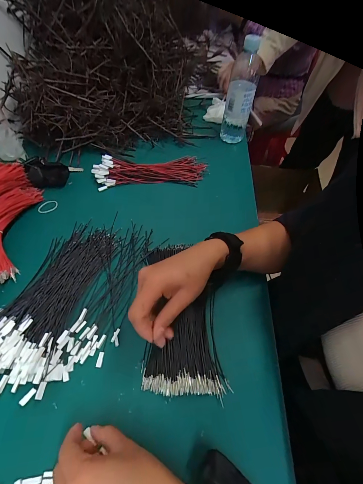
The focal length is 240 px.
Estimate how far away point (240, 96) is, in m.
0.548
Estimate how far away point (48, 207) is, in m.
0.501
